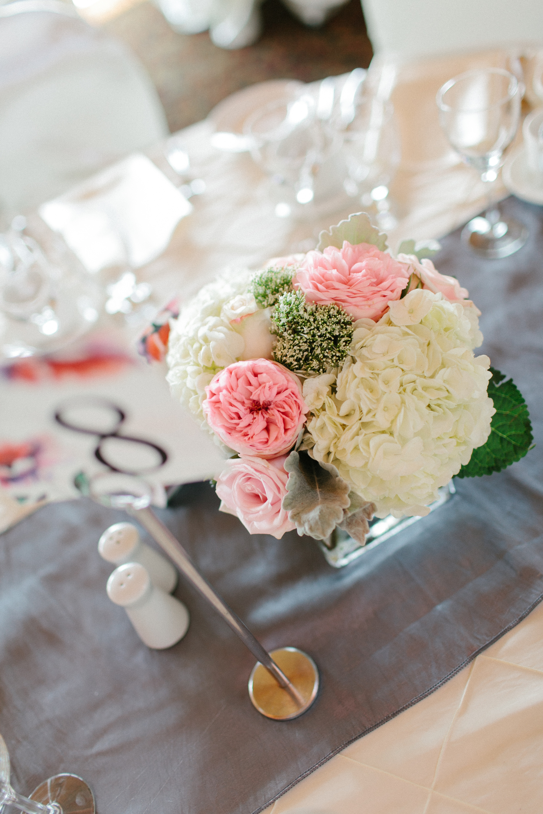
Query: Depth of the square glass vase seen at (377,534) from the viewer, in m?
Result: 0.584m
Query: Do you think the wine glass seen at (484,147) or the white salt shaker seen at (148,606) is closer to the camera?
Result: the white salt shaker
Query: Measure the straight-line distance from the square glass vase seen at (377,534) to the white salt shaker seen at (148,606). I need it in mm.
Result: 167mm
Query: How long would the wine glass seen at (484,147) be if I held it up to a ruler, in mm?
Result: 156mm
